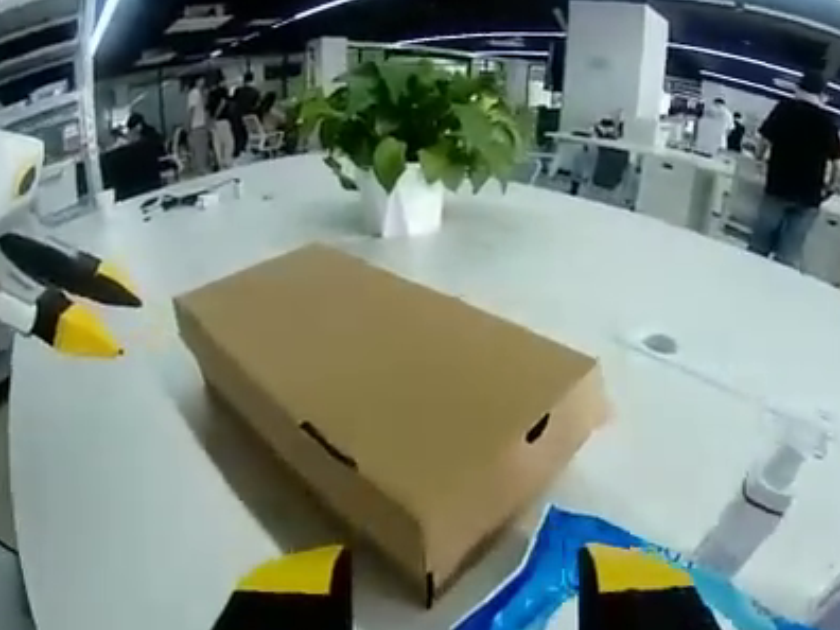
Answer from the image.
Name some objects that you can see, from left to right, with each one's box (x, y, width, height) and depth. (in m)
1. brown cardboard box: [176, 246, 433, 359], 0.210 m
2. green potted plant: [297, 59, 235, 179], 0.584 m
3. gray mesh chair: [579, 146, 55, 62], 3.985 m
4. clear spray bottle: [694, 416, 138, 161], 0.174 m

